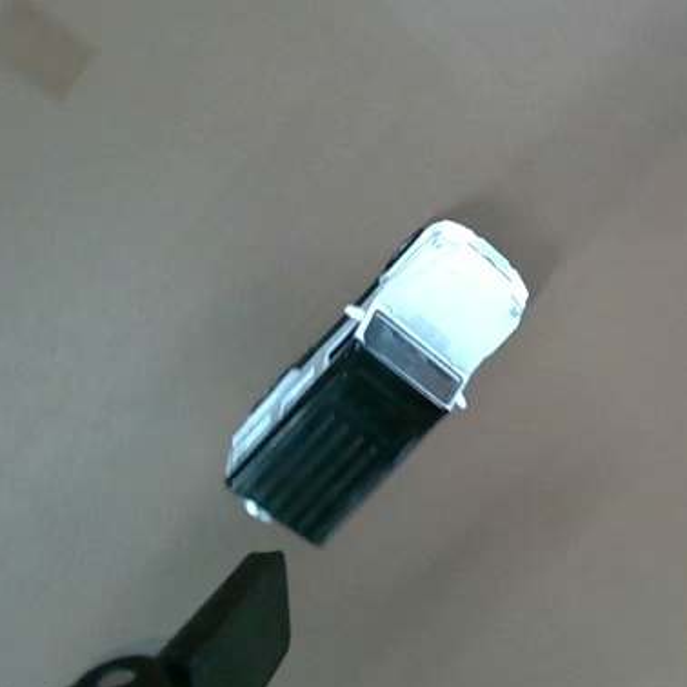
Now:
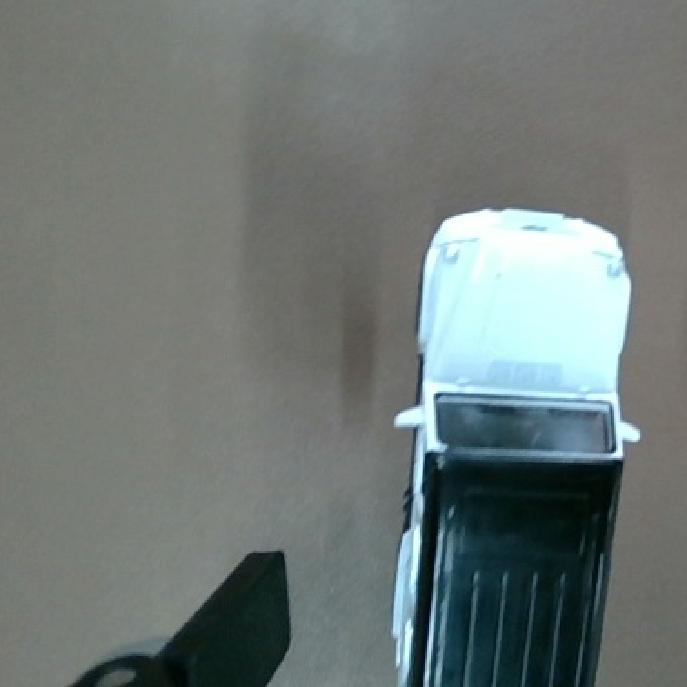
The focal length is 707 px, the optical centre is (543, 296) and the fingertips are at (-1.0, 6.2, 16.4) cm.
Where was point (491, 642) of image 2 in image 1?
[312, 456]
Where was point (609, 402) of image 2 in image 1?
[462, 378]
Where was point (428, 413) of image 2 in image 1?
[366, 317]
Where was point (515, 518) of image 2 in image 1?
[374, 402]
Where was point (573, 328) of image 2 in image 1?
[470, 326]
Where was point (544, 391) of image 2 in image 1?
[433, 348]
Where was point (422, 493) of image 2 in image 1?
[330, 355]
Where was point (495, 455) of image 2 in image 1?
[387, 362]
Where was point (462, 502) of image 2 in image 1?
[352, 374]
